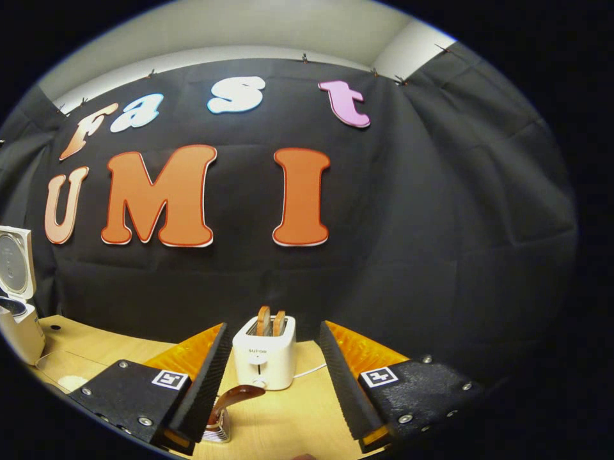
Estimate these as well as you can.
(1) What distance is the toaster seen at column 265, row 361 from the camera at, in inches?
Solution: about 11.2 inches
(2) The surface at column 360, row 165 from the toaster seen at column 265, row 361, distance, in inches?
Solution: about 24.5 inches
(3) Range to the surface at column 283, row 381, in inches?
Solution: about 11.3 inches
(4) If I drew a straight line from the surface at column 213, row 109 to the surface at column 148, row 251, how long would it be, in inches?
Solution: about 20.2 inches
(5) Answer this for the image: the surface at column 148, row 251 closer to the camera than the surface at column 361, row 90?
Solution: yes
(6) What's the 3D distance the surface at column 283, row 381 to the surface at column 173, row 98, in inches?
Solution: about 38.4 inches
